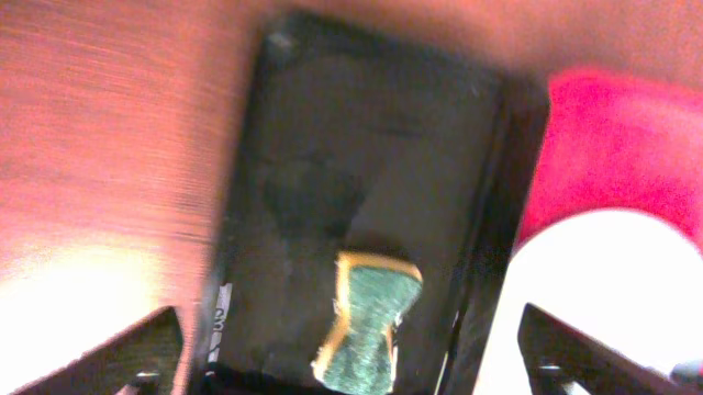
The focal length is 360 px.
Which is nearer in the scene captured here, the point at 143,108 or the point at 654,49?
the point at 143,108

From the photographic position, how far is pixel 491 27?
0.836 feet

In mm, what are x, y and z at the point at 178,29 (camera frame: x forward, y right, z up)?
(234, -115, 112)

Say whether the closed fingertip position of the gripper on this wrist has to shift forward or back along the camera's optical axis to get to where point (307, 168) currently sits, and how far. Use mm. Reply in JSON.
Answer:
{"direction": "forward", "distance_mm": 154}

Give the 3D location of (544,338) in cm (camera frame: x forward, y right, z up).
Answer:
(8.0, 4.4, -3.2)

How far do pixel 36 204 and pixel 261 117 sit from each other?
6.37 inches

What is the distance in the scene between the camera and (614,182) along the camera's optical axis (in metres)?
0.27

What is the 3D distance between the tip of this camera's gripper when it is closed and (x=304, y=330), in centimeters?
18.1

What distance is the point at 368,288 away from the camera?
0.765ft

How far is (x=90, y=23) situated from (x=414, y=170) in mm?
235

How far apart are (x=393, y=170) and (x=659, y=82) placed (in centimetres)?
22.0

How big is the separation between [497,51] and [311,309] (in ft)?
0.76

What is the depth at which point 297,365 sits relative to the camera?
0.867ft

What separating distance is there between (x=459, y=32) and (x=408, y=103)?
6.4cm

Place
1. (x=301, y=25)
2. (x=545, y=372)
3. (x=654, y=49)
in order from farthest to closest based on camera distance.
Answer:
(x=654, y=49), (x=301, y=25), (x=545, y=372)

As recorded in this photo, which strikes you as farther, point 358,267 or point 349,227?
point 349,227

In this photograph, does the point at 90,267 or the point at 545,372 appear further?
the point at 90,267

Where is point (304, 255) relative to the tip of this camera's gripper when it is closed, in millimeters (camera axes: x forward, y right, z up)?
(160, -33, -7)

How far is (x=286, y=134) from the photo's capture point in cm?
24.5

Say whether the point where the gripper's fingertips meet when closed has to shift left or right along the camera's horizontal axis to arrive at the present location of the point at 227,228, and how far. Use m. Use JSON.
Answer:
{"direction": "left", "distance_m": 0.083}

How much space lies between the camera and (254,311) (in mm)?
256

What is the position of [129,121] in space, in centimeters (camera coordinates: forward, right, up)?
(23.7, -15.0, 5.2)

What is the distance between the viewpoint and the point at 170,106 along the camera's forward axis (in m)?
0.24

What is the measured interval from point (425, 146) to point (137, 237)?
8.32 inches

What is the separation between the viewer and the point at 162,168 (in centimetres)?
24.2

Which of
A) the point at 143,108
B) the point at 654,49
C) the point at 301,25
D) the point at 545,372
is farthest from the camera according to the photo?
the point at 654,49

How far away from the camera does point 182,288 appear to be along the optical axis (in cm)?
25.2
